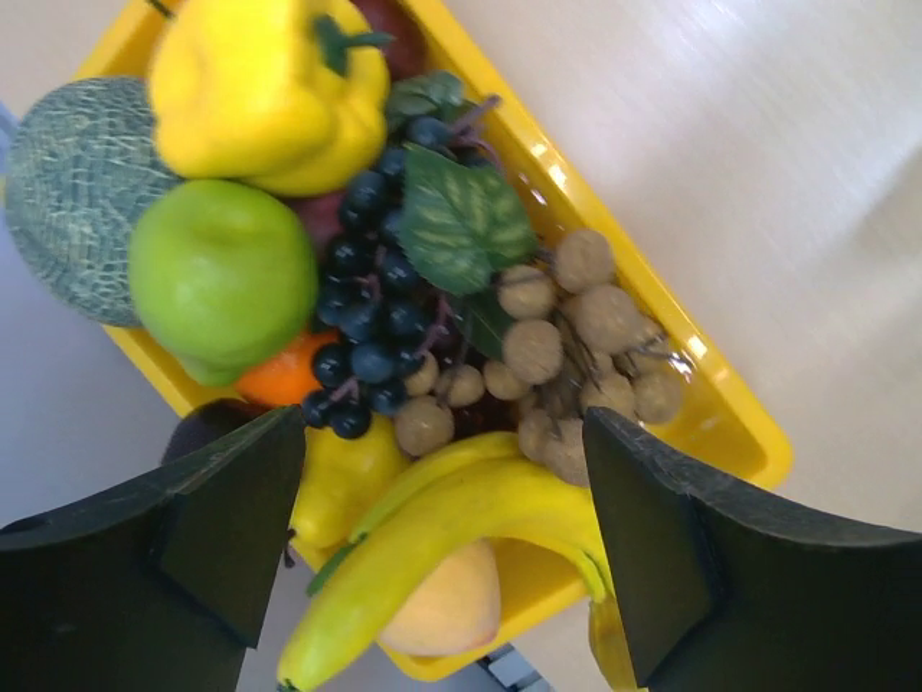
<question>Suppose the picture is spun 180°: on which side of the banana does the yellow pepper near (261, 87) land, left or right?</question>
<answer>Right.</answer>
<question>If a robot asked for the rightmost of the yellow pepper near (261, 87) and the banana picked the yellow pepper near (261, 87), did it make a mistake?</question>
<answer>Yes.</answer>
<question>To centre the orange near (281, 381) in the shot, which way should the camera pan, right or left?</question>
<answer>Left.</answer>
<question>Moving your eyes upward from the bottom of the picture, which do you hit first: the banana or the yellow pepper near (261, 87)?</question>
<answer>The banana.</answer>
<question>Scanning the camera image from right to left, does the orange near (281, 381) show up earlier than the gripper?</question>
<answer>No.</answer>
